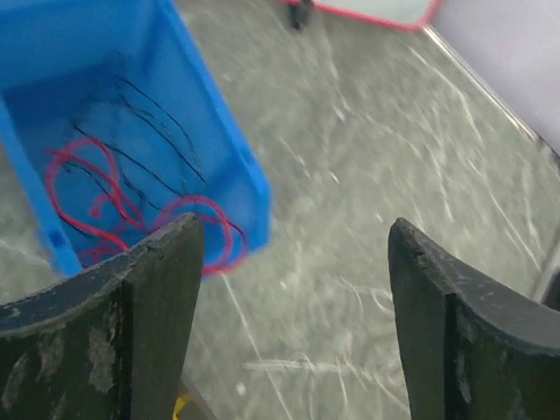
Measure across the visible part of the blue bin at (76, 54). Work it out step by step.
Actual size ≈ 15.0 cm
Edges: (16, 171), (209, 74)
Size in the image = √((209 - 16)² + (171 - 74)²) = 216 px
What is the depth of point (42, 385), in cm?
6.1
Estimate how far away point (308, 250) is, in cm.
50.0
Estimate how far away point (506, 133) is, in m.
0.673
